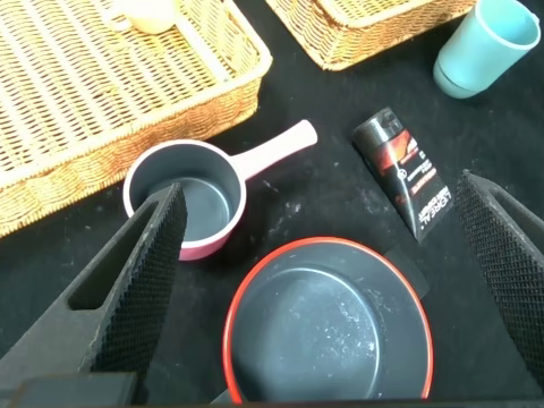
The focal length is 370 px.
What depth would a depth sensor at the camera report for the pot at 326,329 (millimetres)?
308 mm.
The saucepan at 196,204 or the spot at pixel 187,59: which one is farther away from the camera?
The spot at pixel 187,59.
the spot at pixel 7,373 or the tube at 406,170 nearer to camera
The spot at pixel 7,373.
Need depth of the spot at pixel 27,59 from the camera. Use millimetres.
343 mm.
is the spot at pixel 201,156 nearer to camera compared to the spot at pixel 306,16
Yes.
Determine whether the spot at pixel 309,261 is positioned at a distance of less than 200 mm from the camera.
No.
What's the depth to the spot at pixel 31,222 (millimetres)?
297 mm.
